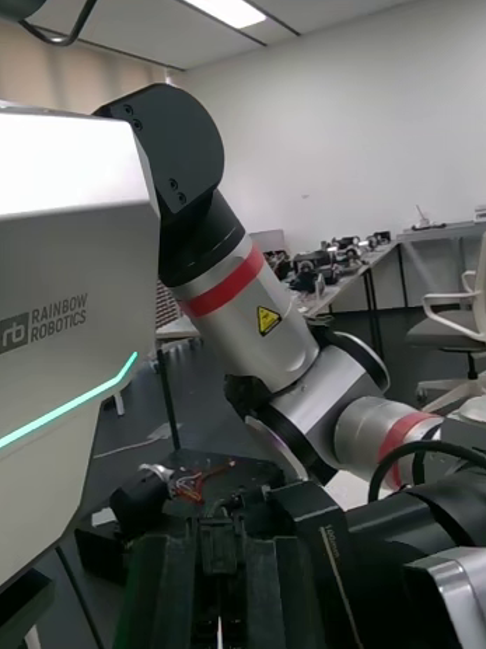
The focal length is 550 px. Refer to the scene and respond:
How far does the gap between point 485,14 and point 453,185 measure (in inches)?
52.42

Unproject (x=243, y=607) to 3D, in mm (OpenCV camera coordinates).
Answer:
(0, 49, 99)

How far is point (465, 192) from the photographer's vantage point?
4.52m

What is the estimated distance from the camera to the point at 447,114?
4.45m

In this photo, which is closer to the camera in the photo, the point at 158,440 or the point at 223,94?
the point at 158,440

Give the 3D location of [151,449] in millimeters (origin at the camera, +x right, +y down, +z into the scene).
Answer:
(-494, 671, 3022)

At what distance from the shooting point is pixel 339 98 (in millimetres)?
4778

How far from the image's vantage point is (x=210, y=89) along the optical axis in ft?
17.32

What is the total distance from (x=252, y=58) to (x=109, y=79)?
4.468 ft

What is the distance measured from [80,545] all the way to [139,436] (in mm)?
1138

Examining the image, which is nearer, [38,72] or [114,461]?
[114,461]

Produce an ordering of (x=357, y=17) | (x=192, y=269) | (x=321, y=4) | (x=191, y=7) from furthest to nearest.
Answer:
(x=357, y=17) > (x=321, y=4) > (x=191, y=7) > (x=192, y=269)

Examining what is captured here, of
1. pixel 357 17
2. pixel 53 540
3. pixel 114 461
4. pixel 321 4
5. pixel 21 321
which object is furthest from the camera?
pixel 357 17

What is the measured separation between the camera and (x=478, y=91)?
4313 mm

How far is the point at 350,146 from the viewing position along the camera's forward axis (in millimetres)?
4835

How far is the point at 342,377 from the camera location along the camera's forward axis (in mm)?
497

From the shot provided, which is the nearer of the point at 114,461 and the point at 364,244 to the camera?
the point at 114,461

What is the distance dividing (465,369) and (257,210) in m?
2.69

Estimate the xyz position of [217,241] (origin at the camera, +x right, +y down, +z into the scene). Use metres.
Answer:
(-0.021, -0.069, 0.453)

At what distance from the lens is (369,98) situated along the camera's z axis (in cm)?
467.5

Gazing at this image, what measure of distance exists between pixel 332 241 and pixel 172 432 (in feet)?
8.31

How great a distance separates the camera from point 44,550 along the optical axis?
0.34 meters

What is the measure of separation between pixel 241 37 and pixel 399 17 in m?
1.34
